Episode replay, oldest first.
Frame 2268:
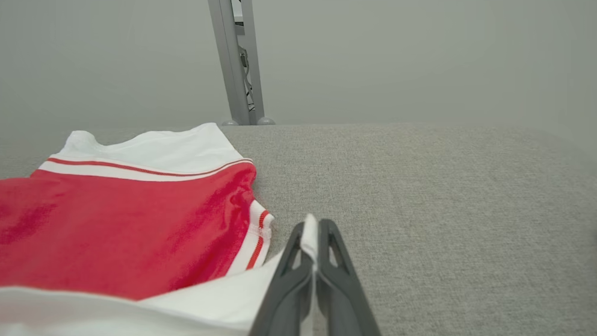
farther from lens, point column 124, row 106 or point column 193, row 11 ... point column 124, row 106
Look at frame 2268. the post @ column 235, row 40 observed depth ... 517 mm
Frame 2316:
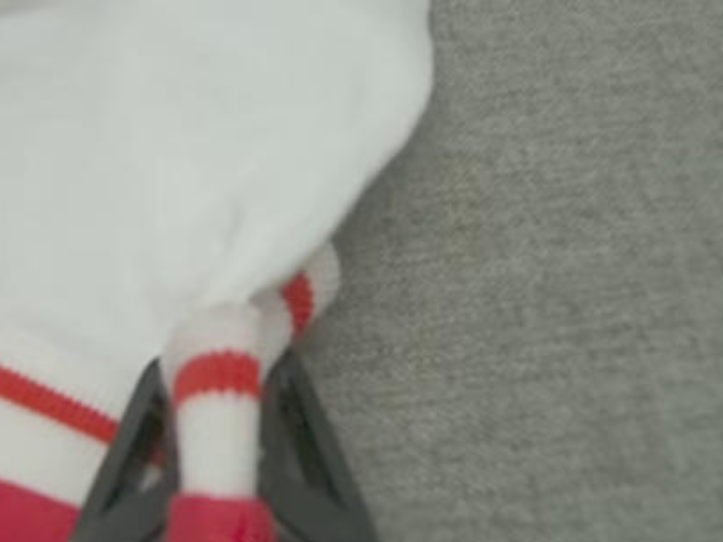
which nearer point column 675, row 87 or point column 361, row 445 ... point column 361, row 445
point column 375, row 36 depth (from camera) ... 120 mm
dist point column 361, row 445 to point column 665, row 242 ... 45 mm
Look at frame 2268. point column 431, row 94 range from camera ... 566 mm
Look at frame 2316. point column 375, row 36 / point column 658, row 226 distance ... 43 mm
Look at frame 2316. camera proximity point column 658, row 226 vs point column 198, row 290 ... point column 198, row 290
